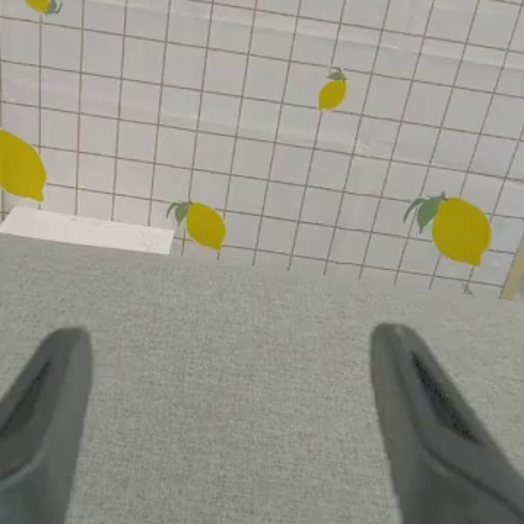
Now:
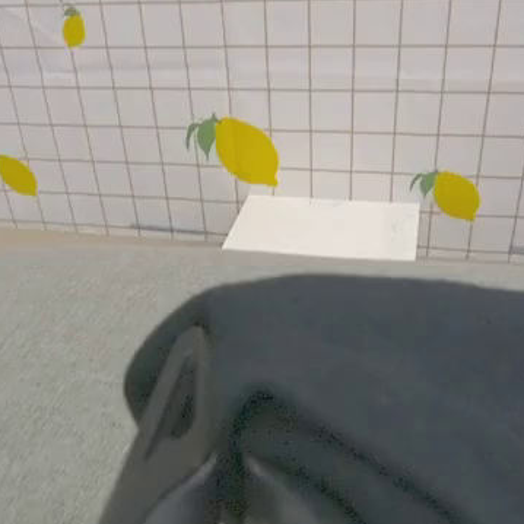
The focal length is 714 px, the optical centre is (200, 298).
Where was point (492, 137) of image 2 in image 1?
[237, 177]
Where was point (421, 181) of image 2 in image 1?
[175, 210]
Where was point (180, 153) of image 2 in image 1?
out of view
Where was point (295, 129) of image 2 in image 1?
[63, 148]
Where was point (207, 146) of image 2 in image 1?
out of view
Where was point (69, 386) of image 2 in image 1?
out of view
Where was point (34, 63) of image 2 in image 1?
out of view
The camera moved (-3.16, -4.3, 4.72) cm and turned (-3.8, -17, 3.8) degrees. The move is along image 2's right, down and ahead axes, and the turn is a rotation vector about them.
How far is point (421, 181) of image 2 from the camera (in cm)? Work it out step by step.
Match in image 1: (175, 210)
Lens distortion: small
With the camera's turn undone = (175, 210) rotated by (3.8, 17, -3.8) degrees = (384, 152)
Shift in x = 384 - 421 = -37 px
Pixels from centre = 384 - 200 = 184 px
Depth = (focal length · move right - pixels from centre · move ahead) / shift = (714 · (-3.16) - 184 · 4.72) / (-37) = (-2256.24 - 868.48) / (-37) = -3124.72 / (-37) = 84.5 cm
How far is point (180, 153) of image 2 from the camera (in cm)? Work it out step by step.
Match in image 1: out of view, so can't triangulate
Estimated depth ≈ 92.6 cm
